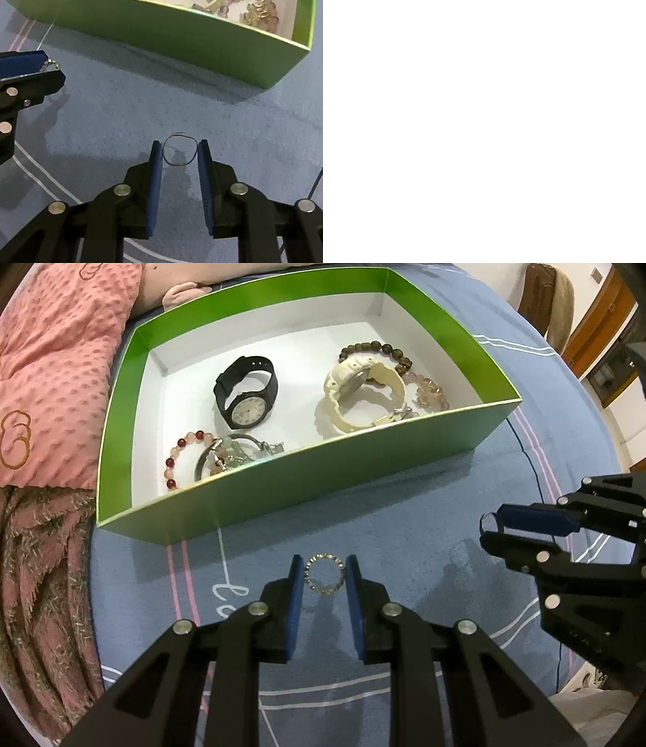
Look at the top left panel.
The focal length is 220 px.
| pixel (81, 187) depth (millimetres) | 177 |
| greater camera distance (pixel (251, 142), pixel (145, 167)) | pixel (251, 142) |
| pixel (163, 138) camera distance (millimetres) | 168 |
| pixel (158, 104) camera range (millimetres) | 171 |
